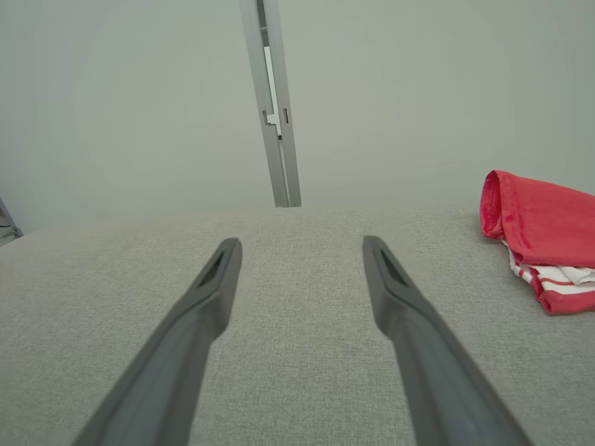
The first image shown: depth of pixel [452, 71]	27 inches
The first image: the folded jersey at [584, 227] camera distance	13 inches
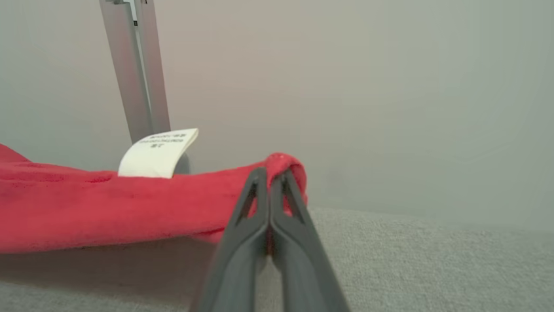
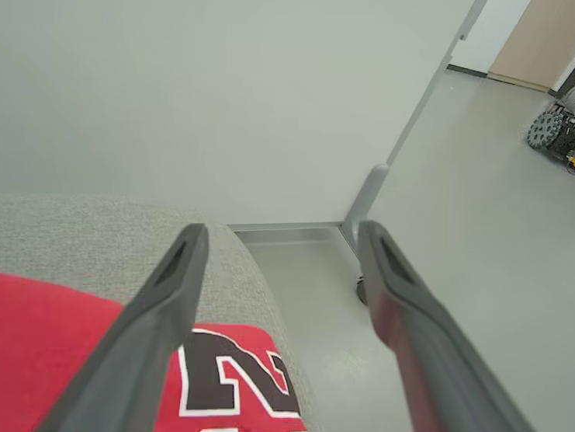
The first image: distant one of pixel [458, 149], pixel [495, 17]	pixel [458, 149]
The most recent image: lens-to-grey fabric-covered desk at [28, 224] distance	10 inches
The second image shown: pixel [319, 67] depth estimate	18 inches
